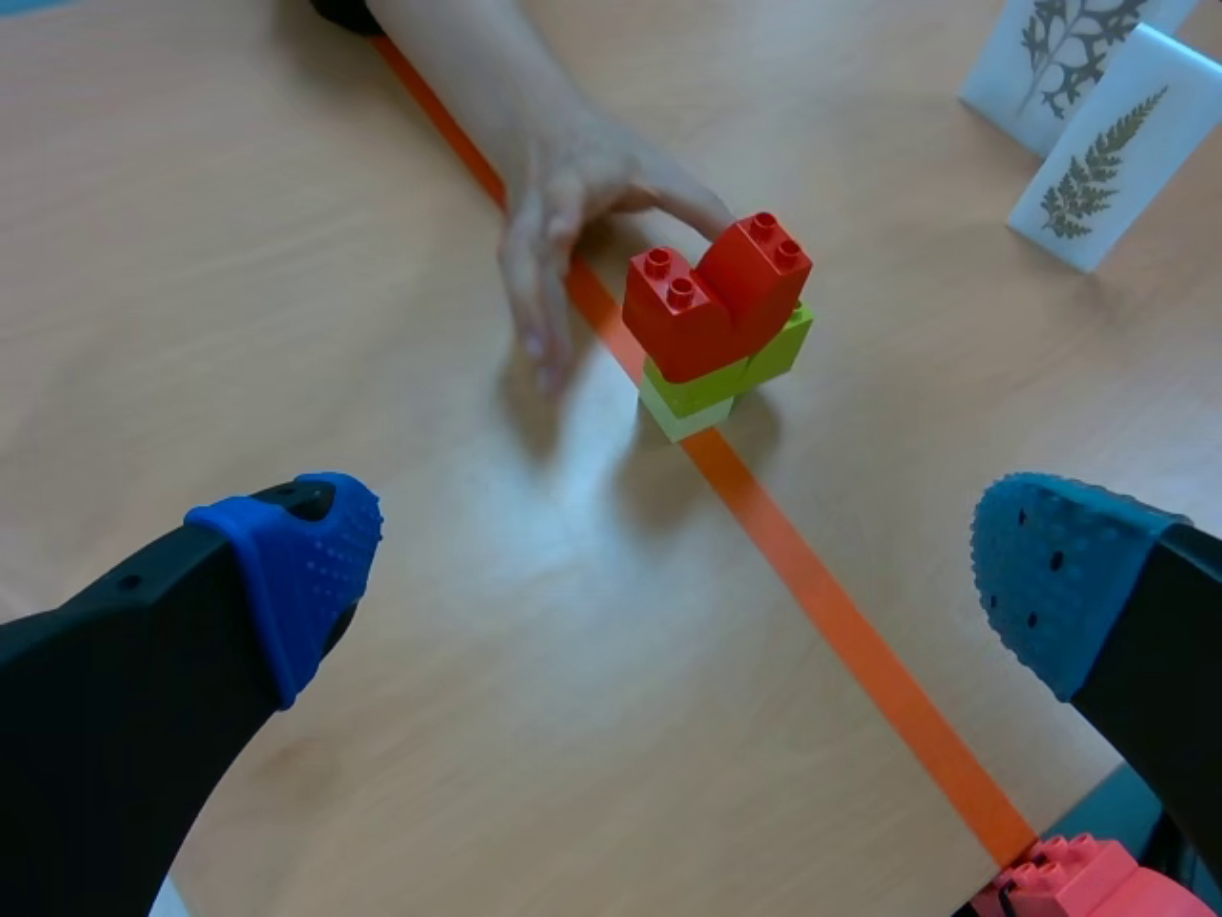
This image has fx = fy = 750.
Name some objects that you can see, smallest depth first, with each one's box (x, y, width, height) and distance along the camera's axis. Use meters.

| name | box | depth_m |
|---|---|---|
| orange tape strip | [372, 38, 663, 829] | 0.284 |
| red and green toy block stack | [622, 212, 191, 229] | 0.286 |
| white card with plant print | [1008, 25, 214, 246] | 0.354 |
| white card with plant print | [960, 0, 237, 157] | 0.445 |

